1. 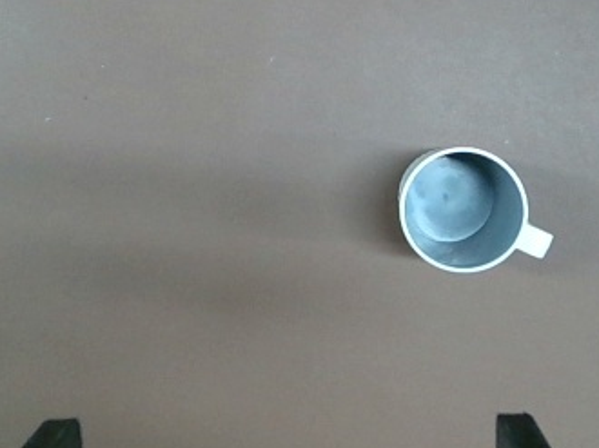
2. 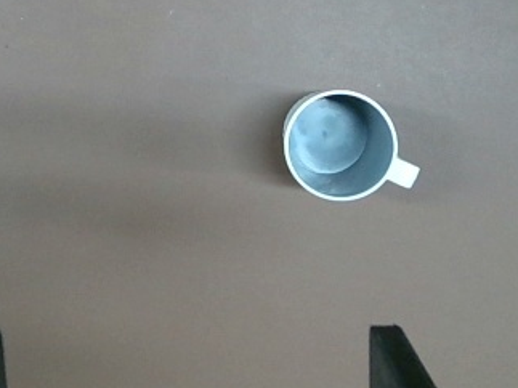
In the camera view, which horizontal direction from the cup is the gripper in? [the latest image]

left

